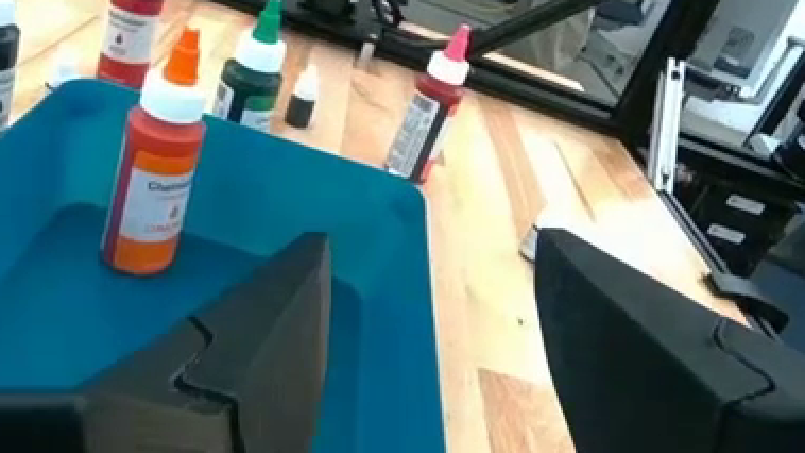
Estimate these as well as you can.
gripper goes 8 centimetres forward, fingertips past the orange-topped bottle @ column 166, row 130? -> nope
is the orange-topped bottle to the right of the robot's gripper? -> nope
